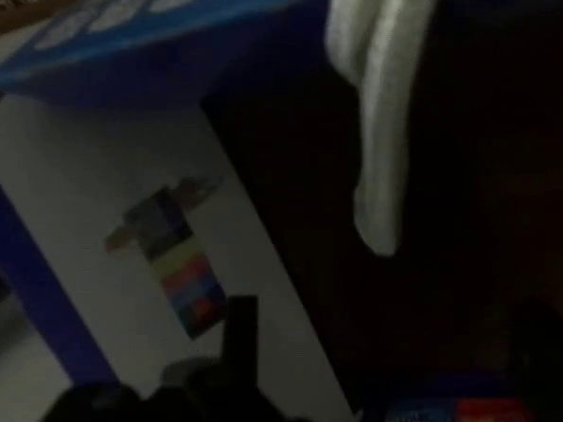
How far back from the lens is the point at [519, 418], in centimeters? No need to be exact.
22
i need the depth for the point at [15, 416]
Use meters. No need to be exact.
0.39
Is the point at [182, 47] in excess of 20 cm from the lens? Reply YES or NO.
NO.
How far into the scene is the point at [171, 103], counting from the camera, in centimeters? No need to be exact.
17
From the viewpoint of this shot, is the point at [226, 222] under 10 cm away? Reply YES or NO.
NO.
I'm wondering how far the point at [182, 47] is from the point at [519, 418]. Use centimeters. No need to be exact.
17
